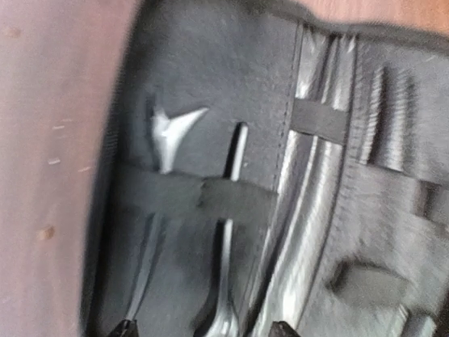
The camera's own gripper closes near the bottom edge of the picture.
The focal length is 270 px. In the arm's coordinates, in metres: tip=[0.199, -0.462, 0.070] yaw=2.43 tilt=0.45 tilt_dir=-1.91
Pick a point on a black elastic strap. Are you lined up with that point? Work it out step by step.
Black elastic strap: at (173, 194)
Spot straight below the gripper: (217, 295)
Error right in the picture ≈ -0.020 m
Error up in the picture ≈ 0.053 m
Picture right, in the arm's axes = (cos(yaw), sin(yaw)) = (cos(2.43), sin(2.43)) = (-0.757, 0.653)
Picture up, in the arm's axes = (-sin(yaw), cos(yaw)) = (-0.653, -0.757)
Move = error right × picture right + error up × picture up = -0.020 × (-0.757, 0.653) + 0.053 × (-0.653, -0.757) = (-0.019, -0.053) m
New position = tip + move = (0.199, -0.462) + (-0.019, -0.053) = (0.180, -0.515) m
Length of the move = √((-0.019)² + (-0.053)²) = 0.056 m
Lined up (within 0.02 m)? 0.056 ≥ 0.02, so no
